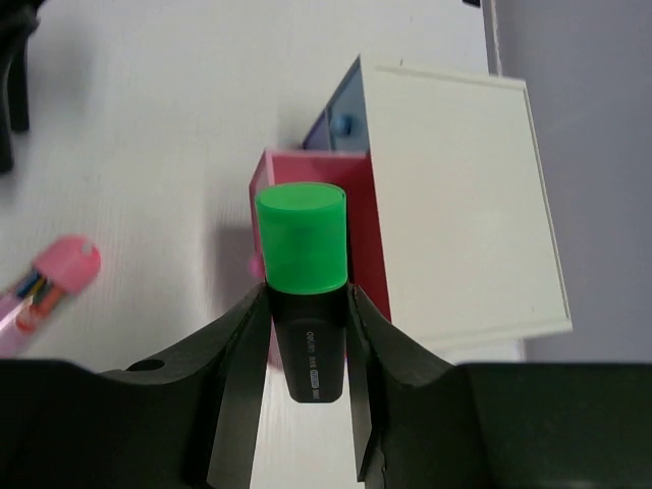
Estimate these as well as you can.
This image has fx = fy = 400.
viewer distance to the marker seen at (303, 275)	5 inches.
which nearer the spot at pixel (172, 300) vs the cabinet seen at (458, 204)	The cabinet seen at (458, 204).
the marker seen at (303, 275)–the cabinet seen at (458, 204) distance	9 inches.
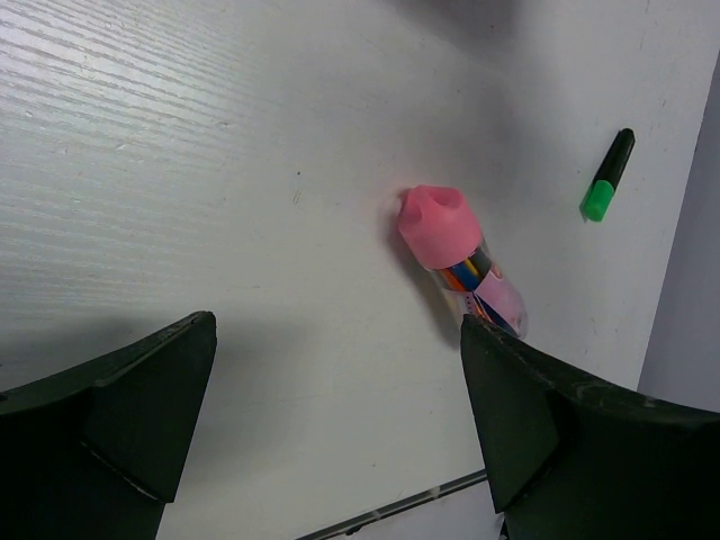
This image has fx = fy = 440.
viewer distance to the tube seen at (459, 257)	10 inches.
which nearer the green-ended marker seen at (606, 174) vs the spot at pixel (469, 419)	The spot at pixel (469, 419).
the green-ended marker seen at (606, 174)–the tube seen at (459, 257) distance	11 inches.
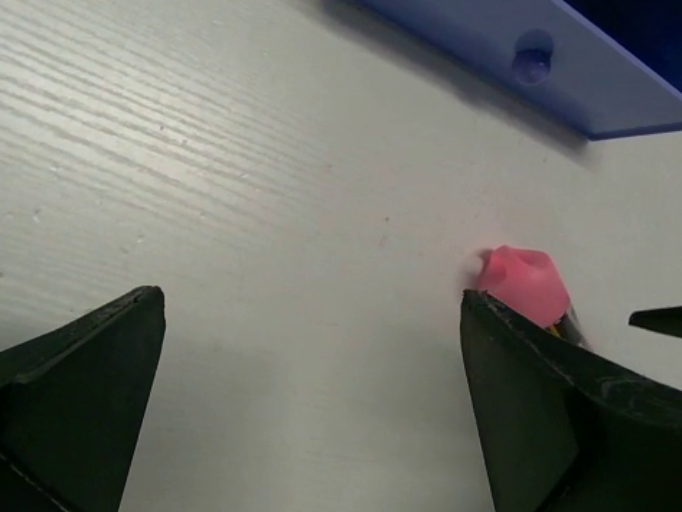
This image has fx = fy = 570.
viewer distance to the open blue drawer seen at (514, 10)	10 inches.
which nearer the spot at pixel (368, 276) vs the spot at pixel (188, 69)	The spot at pixel (188, 69).
the spot at pixel (3, 488)–the open blue drawer seen at (514, 10) distance	10 inches.
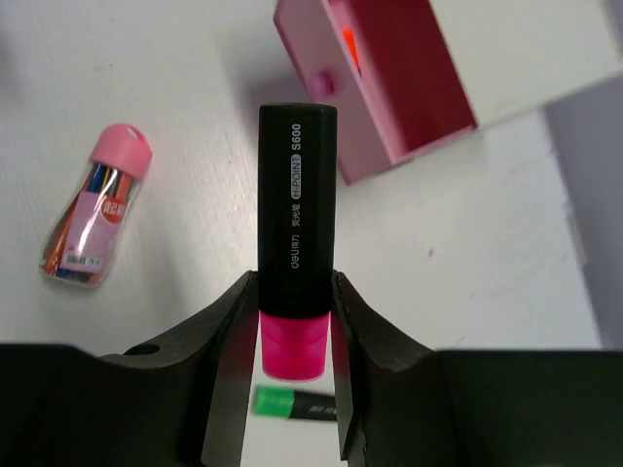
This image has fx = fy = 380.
viewer distance to the open pink drawer seen at (389, 88)	13 inches.
which nearer the spot at pixel (353, 107) vs the magenta-ended marker seen at (297, 224)	The magenta-ended marker seen at (297, 224).
the open pink drawer seen at (389, 88)–the magenta-ended marker seen at (297, 224) distance	10 inches.
